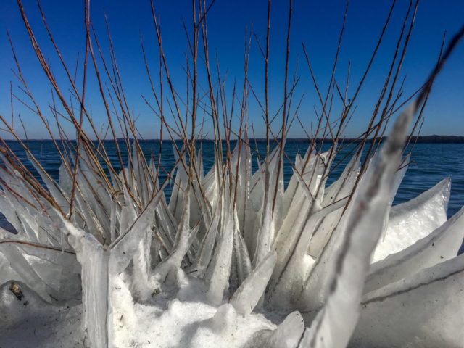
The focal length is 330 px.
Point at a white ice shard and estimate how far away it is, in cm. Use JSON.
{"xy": [415, 220], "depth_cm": 134.6}
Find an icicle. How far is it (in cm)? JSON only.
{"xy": [221, 263], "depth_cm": 97.1}
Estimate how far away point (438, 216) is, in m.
1.345
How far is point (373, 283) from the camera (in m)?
0.907
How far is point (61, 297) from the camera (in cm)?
99.8
